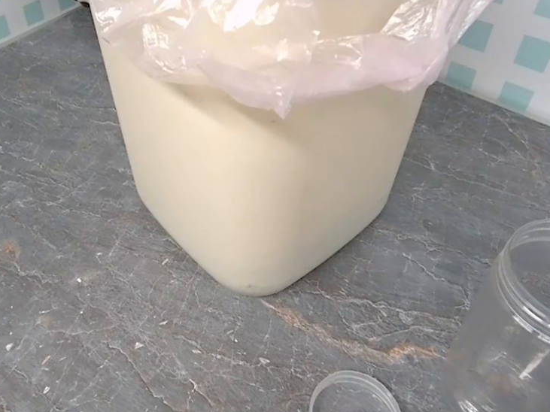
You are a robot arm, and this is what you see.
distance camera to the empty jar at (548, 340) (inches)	10
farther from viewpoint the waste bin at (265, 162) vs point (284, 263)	point (284, 263)
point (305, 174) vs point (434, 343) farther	point (434, 343)
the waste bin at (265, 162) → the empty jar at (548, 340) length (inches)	6
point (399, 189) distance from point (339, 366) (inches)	7
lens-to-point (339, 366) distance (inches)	14
